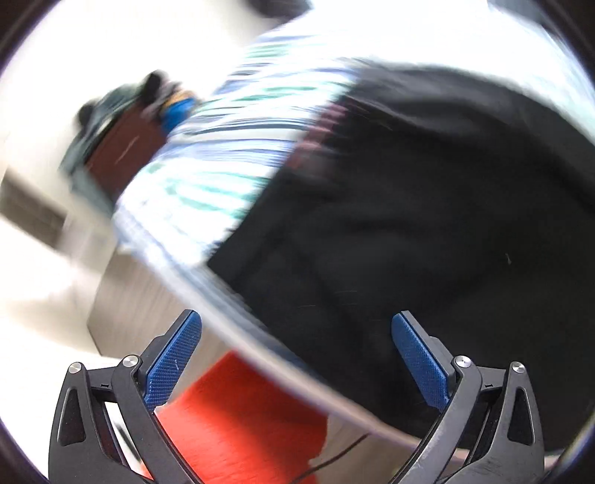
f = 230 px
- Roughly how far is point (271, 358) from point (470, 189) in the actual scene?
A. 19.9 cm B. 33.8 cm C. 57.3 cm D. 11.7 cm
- A. 19.9 cm
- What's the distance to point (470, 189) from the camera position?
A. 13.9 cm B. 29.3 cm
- A. 13.9 cm
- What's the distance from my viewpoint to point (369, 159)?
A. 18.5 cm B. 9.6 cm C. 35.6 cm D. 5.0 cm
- A. 18.5 cm
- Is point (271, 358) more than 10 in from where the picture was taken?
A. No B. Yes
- A. No
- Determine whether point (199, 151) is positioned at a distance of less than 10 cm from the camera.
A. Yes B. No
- B. No
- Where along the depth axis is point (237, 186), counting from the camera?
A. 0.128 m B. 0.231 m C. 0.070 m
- B. 0.231 m
